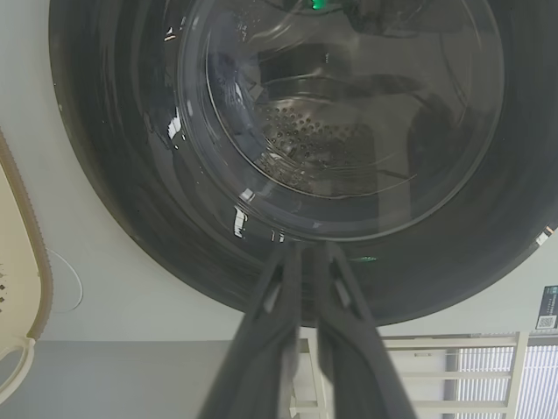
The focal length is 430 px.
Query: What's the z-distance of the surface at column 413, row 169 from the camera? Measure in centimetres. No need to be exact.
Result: Approximately 41 cm.
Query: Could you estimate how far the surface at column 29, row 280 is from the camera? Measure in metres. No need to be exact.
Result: Approximately 0.47 m.
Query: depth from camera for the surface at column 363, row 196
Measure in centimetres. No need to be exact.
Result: Approximately 43 cm.
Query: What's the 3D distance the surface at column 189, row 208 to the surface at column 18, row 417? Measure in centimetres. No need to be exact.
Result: Approximately 42 cm.
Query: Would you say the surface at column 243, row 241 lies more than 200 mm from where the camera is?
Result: Yes.
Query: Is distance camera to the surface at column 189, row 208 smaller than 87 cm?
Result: Yes.
